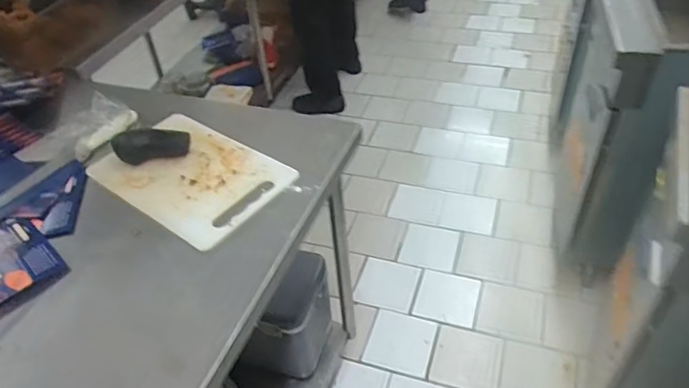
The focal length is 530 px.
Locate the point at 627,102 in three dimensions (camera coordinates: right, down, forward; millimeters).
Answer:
(630, -204, 1186)

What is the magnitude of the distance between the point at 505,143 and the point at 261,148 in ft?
3.95

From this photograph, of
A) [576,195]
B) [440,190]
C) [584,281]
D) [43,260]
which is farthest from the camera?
[440,190]

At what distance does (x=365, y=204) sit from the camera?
1957 millimetres

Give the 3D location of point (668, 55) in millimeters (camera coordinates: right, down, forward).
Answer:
(680, -290, 1116)

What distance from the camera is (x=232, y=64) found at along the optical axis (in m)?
2.44

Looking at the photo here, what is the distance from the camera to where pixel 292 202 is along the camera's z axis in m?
0.90

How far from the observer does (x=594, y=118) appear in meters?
1.32

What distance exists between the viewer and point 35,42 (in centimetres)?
117.2

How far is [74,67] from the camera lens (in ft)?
4.08

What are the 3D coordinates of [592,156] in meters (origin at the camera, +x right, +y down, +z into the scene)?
(0.639, -0.096, 1.371)

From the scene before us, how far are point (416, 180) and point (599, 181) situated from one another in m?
0.83

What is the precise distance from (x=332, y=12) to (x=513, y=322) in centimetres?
155.4

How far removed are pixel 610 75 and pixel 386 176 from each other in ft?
3.30

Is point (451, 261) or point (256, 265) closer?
point (256, 265)

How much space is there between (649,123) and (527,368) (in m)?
0.76

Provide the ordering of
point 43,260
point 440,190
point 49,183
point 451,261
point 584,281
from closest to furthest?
point 43,260, point 49,183, point 584,281, point 451,261, point 440,190

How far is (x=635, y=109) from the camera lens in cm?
117.7

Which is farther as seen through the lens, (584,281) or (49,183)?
(584,281)

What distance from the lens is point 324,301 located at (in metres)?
1.33

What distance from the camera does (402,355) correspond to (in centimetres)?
158.0

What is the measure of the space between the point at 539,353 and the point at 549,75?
4.817 ft

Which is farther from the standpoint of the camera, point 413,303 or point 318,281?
point 413,303
